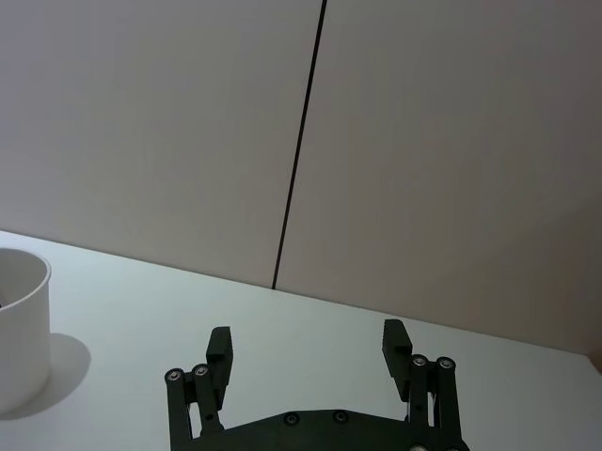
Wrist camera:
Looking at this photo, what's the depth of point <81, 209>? 19.0 inches
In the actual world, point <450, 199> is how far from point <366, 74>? 6.5 inches
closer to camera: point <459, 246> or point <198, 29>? point <198, 29>
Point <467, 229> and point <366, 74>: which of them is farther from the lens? point <467, 229>
